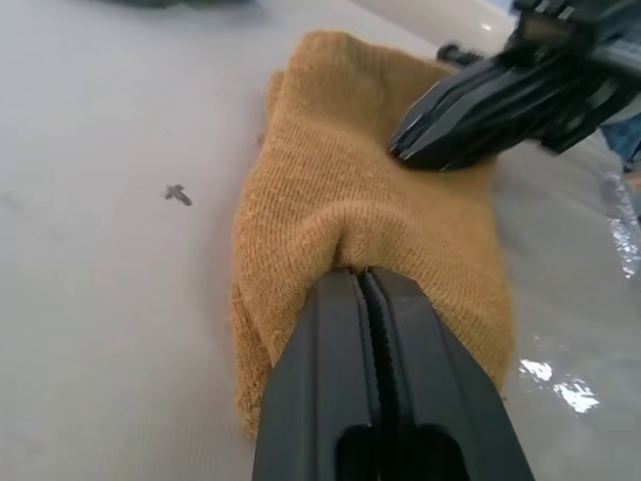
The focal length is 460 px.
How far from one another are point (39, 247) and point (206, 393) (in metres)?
0.05

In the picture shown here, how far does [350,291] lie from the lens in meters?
0.09

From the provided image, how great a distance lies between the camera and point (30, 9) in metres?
0.17

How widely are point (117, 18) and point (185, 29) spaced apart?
0.03m

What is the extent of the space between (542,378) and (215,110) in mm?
138

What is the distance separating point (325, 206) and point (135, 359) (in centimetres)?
5.5

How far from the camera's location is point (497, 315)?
0.382 feet

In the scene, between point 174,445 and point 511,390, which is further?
point 511,390

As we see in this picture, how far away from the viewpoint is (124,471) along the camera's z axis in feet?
0.25

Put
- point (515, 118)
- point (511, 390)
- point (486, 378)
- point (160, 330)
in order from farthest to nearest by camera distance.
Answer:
1. point (515, 118)
2. point (511, 390)
3. point (160, 330)
4. point (486, 378)

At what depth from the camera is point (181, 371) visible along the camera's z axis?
0.09 metres

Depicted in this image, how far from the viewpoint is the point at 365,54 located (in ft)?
0.58

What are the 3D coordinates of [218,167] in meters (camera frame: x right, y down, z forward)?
(-0.032, -0.022, 0.143)

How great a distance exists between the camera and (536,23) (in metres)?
0.16

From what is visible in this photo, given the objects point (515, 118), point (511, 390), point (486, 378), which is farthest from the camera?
point (515, 118)

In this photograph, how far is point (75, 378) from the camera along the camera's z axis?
8.5 centimetres

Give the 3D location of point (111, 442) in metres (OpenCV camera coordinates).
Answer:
(-0.037, 0.036, 0.080)

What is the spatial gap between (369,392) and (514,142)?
0.450ft

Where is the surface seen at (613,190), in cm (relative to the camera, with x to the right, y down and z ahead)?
(16.3, -2.8, 25.5)

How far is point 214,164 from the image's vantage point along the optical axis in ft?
0.47

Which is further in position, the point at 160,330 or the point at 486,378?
the point at 160,330

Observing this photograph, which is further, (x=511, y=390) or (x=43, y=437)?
(x=511, y=390)

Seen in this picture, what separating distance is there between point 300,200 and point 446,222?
0.167 ft
